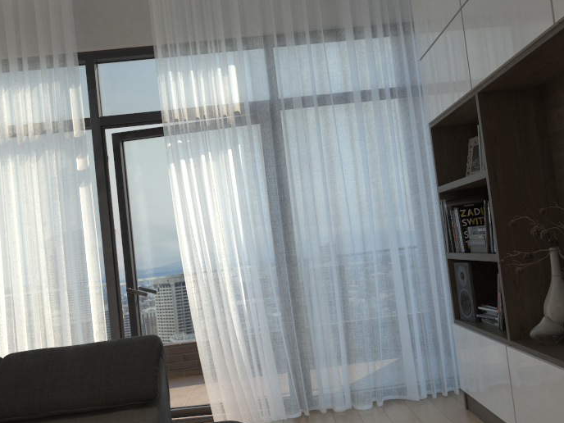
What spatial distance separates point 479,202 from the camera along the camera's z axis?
13.5 ft

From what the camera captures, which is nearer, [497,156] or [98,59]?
[497,156]

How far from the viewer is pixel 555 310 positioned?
3103mm

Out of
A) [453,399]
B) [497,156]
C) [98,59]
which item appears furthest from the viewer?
[98,59]

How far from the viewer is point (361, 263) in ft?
15.4

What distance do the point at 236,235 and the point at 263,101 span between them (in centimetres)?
87

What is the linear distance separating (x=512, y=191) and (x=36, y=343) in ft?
9.73

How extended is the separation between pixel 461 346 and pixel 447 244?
583 mm

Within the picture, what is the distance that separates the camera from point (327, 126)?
4.68 meters

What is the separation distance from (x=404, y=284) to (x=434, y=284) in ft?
0.64

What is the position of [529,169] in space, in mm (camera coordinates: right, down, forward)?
(1145, -194, 3289)

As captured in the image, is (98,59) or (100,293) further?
(98,59)

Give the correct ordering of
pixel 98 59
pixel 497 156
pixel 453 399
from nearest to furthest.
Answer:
pixel 497 156 → pixel 453 399 → pixel 98 59

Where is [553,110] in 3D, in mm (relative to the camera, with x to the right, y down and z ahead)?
(1232, -459, 3214)

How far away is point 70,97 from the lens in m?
4.64

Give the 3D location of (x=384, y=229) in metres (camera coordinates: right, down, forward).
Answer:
(0.66, 0.11, 4.65)

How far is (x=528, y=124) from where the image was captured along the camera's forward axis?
3.30m

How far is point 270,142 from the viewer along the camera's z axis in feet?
15.2

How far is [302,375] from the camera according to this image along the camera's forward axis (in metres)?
4.68

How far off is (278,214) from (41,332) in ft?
5.30

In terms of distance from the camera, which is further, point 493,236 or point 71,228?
point 71,228

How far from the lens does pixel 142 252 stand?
16.6 ft

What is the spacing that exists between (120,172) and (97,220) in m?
0.38
